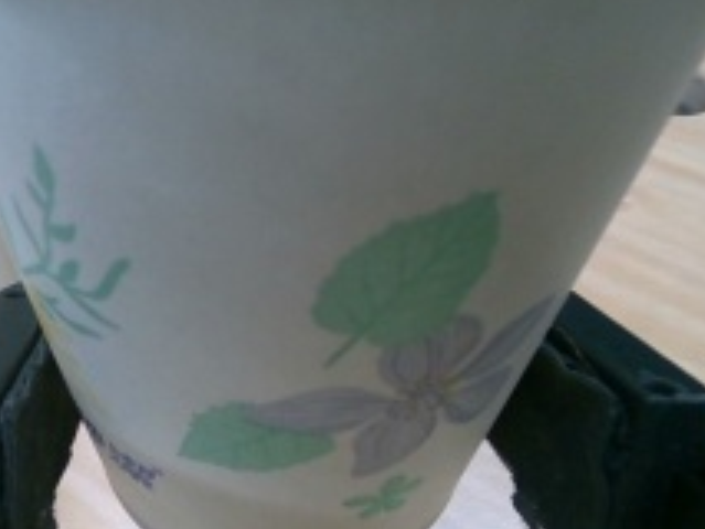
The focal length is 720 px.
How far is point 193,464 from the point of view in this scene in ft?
0.223

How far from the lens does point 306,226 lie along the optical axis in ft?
0.151

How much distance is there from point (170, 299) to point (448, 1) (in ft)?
0.090

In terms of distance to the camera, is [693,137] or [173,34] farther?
[693,137]

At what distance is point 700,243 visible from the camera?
0.945ft

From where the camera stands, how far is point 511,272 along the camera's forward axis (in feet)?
0.181

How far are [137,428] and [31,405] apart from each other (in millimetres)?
13

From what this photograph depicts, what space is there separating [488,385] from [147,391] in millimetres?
31

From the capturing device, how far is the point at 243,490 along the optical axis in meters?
0.070

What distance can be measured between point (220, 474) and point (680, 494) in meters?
0.045

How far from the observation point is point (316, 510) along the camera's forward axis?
0.074m

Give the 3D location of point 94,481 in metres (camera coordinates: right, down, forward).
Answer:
(-0.071, 0.060, 0.190)

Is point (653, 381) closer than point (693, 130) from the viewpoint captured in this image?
Yes

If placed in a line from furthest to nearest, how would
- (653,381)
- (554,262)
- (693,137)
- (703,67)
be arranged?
(703,67) → (693,137) → (653,381) → (554,262)

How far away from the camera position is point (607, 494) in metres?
0.078

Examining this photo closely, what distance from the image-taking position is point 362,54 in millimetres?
38

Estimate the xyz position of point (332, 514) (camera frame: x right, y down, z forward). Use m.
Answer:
(-0.002, 0.026, 0.075)

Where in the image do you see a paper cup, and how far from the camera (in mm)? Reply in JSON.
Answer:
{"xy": [296, 219], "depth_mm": 46}
